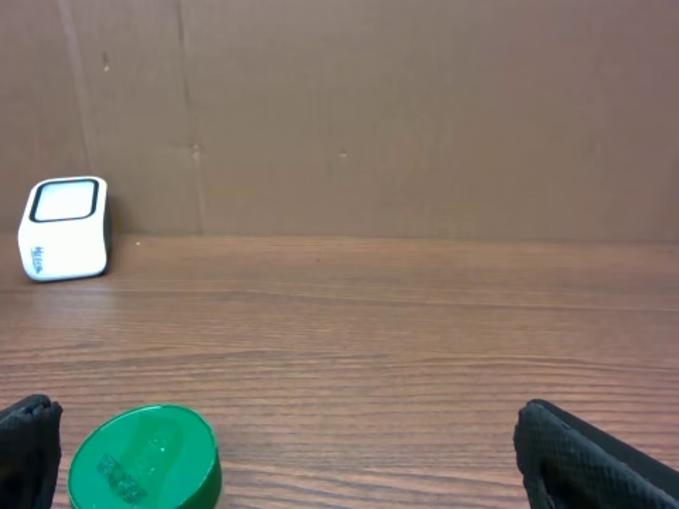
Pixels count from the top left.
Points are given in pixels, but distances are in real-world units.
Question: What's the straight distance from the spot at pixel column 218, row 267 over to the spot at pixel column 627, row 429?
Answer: 16.4 in

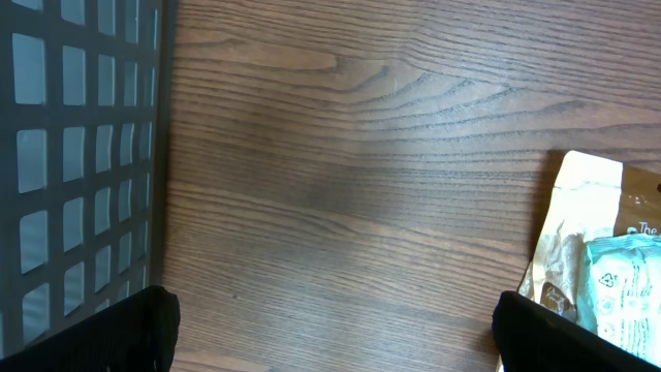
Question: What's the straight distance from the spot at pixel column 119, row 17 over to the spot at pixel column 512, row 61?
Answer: 10.2 in

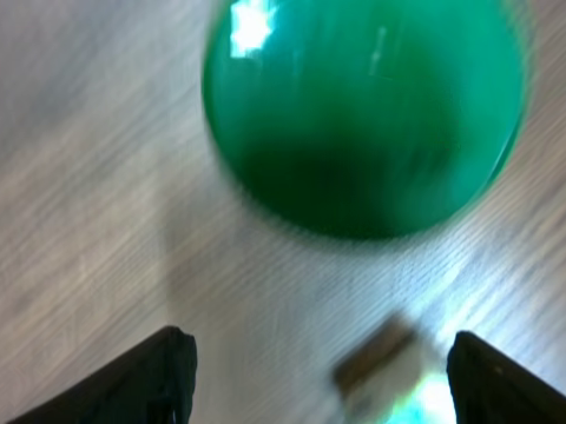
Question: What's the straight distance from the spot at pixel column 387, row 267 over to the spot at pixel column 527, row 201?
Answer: 2.8 in

